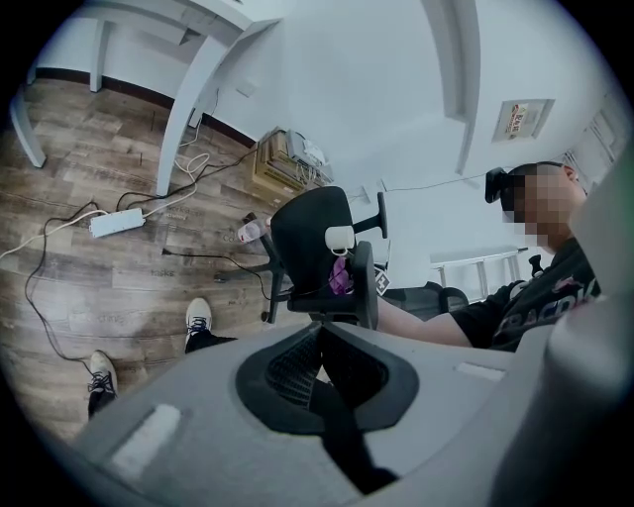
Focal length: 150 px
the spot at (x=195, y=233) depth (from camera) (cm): 59.7
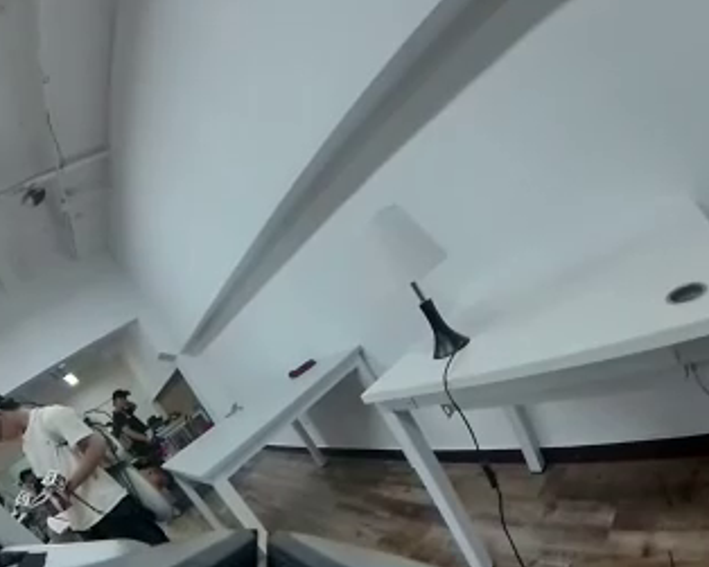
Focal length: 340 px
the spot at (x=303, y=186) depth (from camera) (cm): 141.0
